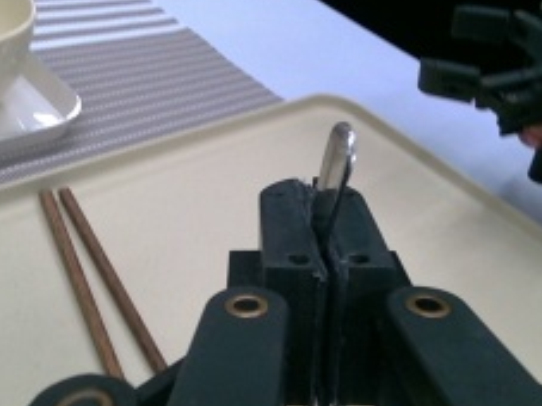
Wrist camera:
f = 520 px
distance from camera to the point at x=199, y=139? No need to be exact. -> 357 mm.
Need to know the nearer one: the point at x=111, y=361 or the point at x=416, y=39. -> The point at x=111, y=361.
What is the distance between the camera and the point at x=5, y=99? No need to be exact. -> 337 mm.
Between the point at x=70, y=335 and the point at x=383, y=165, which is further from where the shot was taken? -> The point at x=383, y=165.
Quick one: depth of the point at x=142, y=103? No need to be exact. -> 384 mm.
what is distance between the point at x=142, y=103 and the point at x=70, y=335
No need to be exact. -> 206 mm.
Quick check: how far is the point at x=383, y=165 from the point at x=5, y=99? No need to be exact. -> 276 mm.
